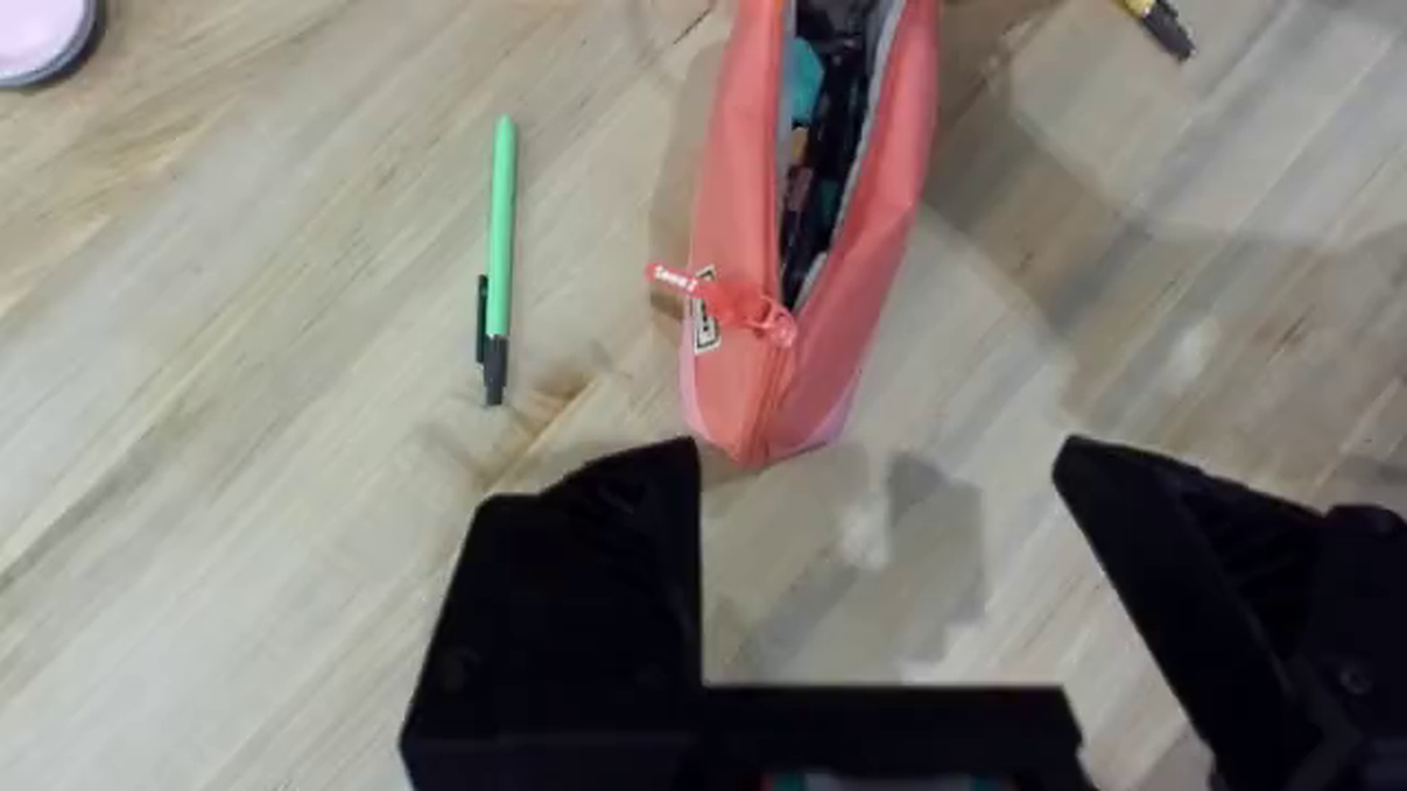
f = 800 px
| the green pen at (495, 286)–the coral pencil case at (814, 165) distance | 16.2 cm. |
